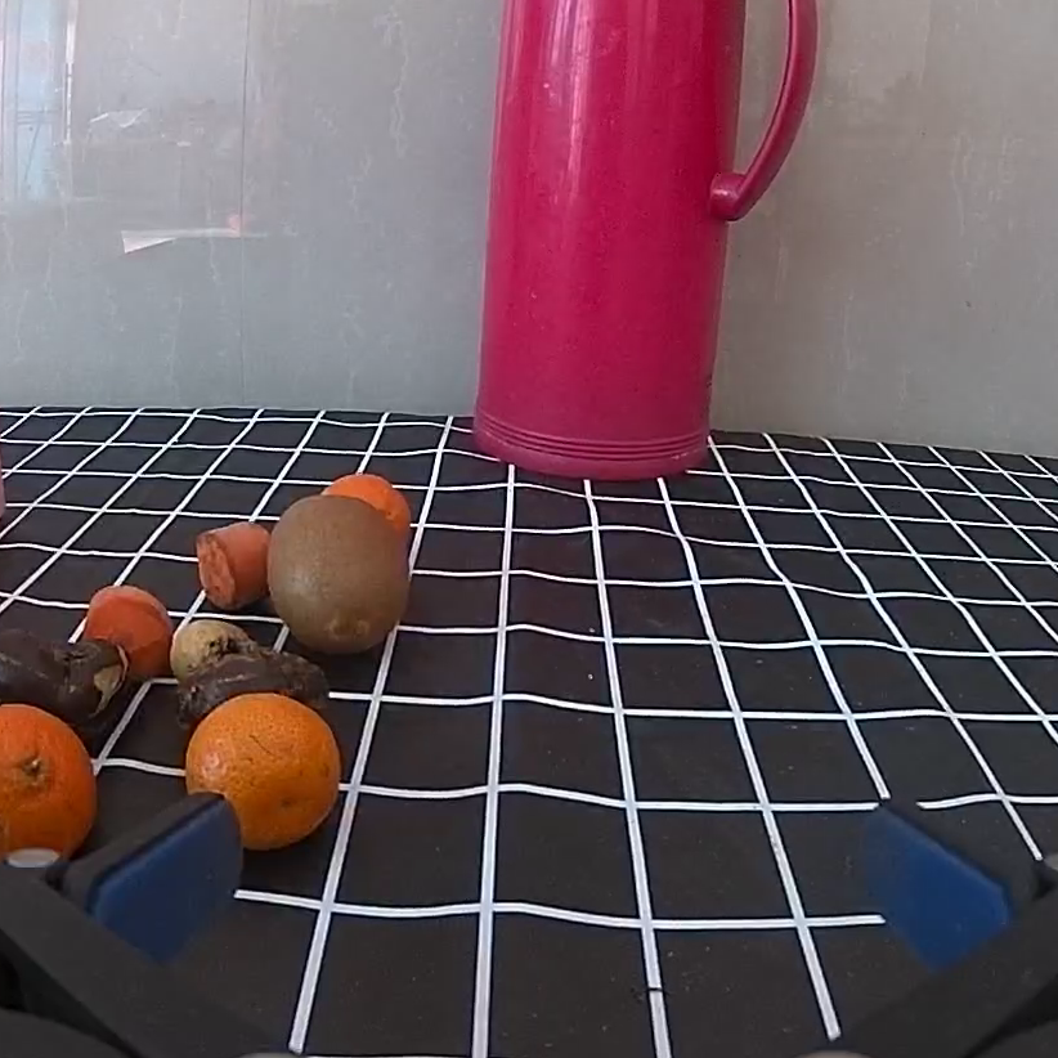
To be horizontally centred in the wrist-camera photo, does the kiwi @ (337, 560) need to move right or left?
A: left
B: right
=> B
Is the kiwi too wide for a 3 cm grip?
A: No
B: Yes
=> B
